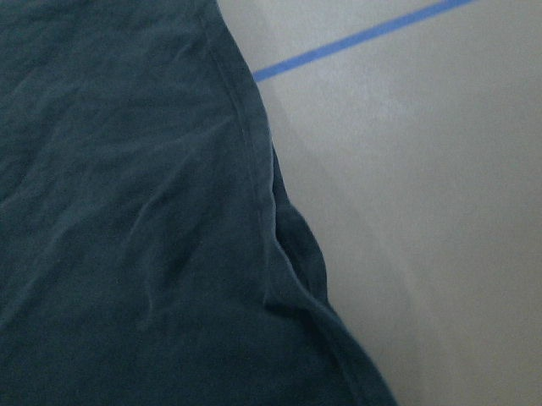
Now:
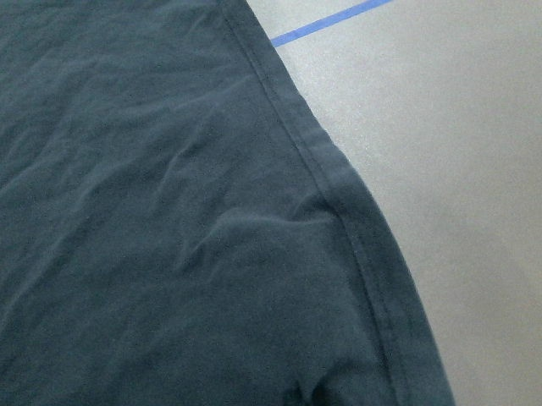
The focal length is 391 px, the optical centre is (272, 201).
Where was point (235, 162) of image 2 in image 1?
[205, 217]
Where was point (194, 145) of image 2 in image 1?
[166, 194]
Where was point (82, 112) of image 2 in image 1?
[61, 143]
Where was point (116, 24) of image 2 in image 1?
[101, 45]
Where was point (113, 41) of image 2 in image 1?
[97, 64]
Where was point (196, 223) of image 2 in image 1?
[160, 279]
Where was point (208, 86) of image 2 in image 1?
[186, 128]
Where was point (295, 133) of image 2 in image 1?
[266, 190]
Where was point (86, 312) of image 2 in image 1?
[53, 359]
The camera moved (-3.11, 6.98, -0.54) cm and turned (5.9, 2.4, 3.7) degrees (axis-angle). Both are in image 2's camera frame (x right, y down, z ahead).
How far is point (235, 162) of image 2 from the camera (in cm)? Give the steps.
Same point in image 1: (205, 217)
Lens distortion: small
Corrected for the turn = (205, 217) rotated by (-5.9, -2.4, -3.7) degrees = (190, 263)
Disparity in y = 263 − 162 = 101 px
Pixels from centre = 263 − 201 = 62 px
Depth = (focal length × move down − pixels from centre × move ahead) / disparity = (391 × 6.98 − 62 × (-0.54)) / 101 = (2729.18 − (-33.48)) / 101 = 2762.66 / 101 = 27.4 cm
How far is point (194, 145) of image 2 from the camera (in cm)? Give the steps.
Same point in image 1: (166, 194)
Lens distortion: small
Corrected for the turn = (166, 194) rotated by (-5.9, -2.4, -3.7) degrees = (149, 242)
Disparity in y = 242 − 145 = 97 px
Pixels from centre = 242 − 201 = 41 px
Depth = (focal length × move down − pixels from centre × move ahead) / disparity = (391 × 6.98 − 41 × (-0.54)) / 97 = (2729.18 − (-22.14)) / 97 = 2751.32 / 97 = 28.4 cm
